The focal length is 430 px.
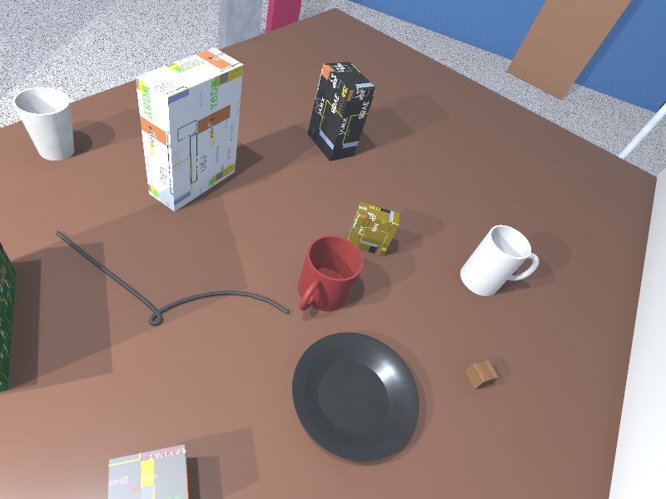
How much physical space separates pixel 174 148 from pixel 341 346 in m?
0.378

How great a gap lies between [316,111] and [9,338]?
0.651 metres

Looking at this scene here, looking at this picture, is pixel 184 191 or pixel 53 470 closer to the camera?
pixel 53 470

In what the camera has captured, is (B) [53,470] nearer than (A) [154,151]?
Yes

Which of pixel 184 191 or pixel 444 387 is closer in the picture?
pixel 444 387

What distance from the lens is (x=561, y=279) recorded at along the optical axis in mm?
845

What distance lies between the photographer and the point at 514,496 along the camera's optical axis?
558 mm

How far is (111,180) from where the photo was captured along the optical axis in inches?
29.05

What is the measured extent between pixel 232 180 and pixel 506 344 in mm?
561

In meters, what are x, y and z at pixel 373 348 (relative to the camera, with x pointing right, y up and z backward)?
(0.059, -0.145, -0.630)

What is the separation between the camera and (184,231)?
2.314 ft

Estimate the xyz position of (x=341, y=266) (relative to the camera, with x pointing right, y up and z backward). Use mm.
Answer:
(14, -28, -703)

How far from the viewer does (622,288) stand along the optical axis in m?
0.870

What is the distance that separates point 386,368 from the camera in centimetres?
62.0

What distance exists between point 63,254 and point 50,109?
27.3 cm

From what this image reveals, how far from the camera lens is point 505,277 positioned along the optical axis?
729 mm

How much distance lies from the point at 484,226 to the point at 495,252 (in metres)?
0.208

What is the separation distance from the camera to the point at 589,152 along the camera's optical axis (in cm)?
120.9

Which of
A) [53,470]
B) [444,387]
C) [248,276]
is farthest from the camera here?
[248,276]

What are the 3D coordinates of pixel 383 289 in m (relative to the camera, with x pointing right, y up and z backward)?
(0.084, -0.068, -0.724)

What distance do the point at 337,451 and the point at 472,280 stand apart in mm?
384

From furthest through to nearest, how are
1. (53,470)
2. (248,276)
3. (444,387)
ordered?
1. (248,276)
2. (444,387)
3. (53,470)

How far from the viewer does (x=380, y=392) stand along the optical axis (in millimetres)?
602
